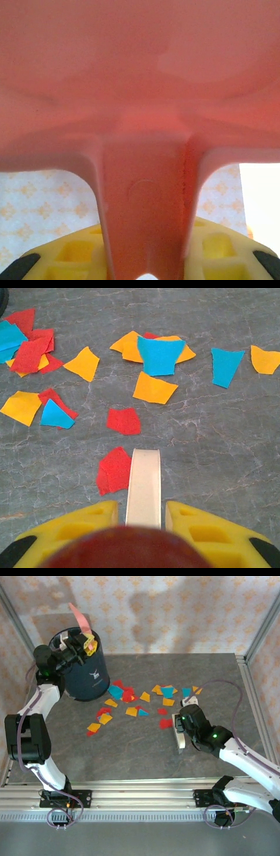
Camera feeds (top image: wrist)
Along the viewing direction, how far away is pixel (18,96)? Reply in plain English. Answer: 7.4 centimeters, roughly.
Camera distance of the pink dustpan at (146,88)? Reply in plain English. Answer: Somewhere near 7.5 centimeters.
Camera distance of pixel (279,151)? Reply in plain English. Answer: It's 5.6 centimeters away.
